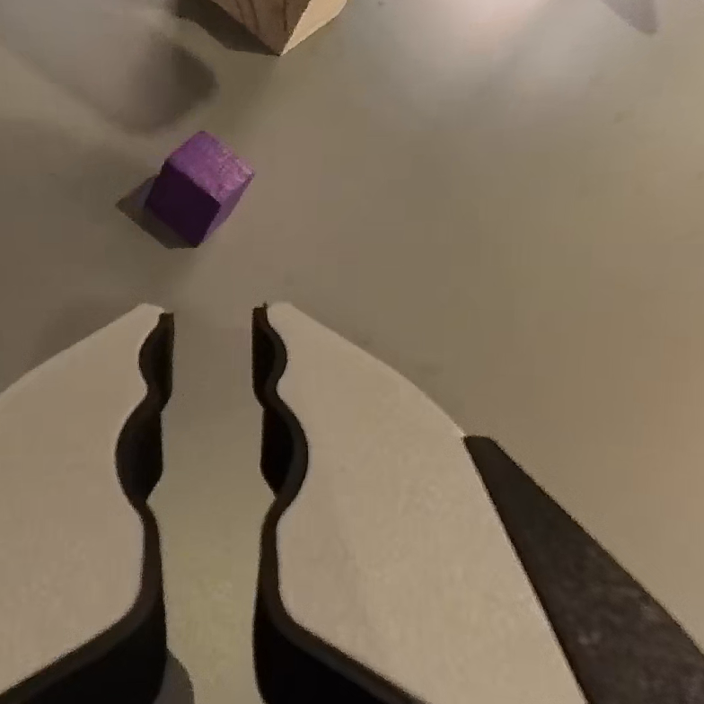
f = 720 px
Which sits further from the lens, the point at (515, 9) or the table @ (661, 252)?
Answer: I think the point at (515, 9).
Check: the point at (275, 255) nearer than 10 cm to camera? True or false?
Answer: false
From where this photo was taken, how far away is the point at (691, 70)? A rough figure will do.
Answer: 46 cm from the camera.
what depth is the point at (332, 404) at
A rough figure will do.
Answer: It's 10 cm away.
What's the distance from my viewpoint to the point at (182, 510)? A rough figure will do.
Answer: Roughly 17 cm.
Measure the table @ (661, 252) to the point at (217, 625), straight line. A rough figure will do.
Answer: Looks like 26 cm.
